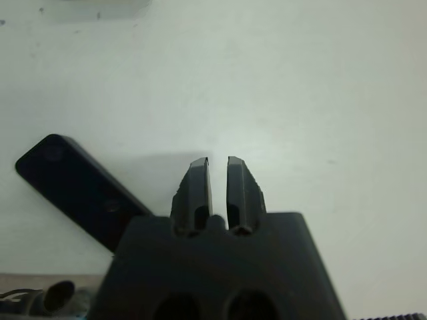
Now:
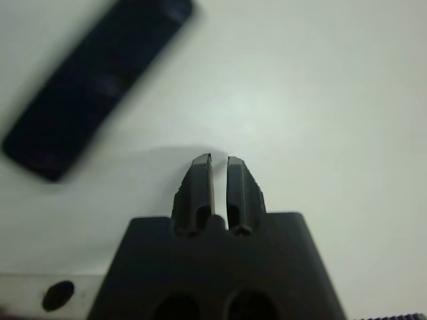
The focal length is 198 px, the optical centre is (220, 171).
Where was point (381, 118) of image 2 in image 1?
[316, 201]
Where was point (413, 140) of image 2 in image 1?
[366, 212]
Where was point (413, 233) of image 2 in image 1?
[406, 300]
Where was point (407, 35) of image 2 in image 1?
[325, 128]
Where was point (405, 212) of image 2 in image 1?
[386, 281]
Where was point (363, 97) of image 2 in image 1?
[288, 187]
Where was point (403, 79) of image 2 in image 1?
[331, 164]
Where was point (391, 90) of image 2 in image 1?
[319, 176]
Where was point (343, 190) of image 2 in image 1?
hidden
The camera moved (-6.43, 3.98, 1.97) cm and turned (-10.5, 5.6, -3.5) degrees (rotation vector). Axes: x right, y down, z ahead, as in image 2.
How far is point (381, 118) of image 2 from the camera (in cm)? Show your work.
In image 1: (316, 201)
Lens distortion: small
With the camera's turn undone = (316, 201) rotated by (10.5, -5.6, 3.5) degrees = (291, 169)
Parallax in x = 291 - 381 = -90 px
Pixels from centre = 291 - 220 = 71 px
Depth = (focal length * move right - pixels from centre * move ahead) / parallax = (198 * (-6.43) - 71 * 1.97) / (-90) = (-1273.14 - 139.87) / (-90) = -1413.01 / (-90) = 15.7 cm
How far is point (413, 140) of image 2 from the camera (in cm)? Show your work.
In image 1: (366, 212)
Lens distortion: small
With the camera's turn undone = (366, 212) rotated by (10.5, -5.6, 3.5) degrees = (334, 181)
Parallax in x = 334 - 413 = -79 px
Pixels from centre = 334 - 220 = 114 px
Depth = (focal length * move right - pixels from centre * move ahead) / parallax = (198 * (-6.43) - 114 * 1.97) / (-79) = (-1273.14 - 224.58) / (-79) = -1497.72 / (-79) = 19.0 cm
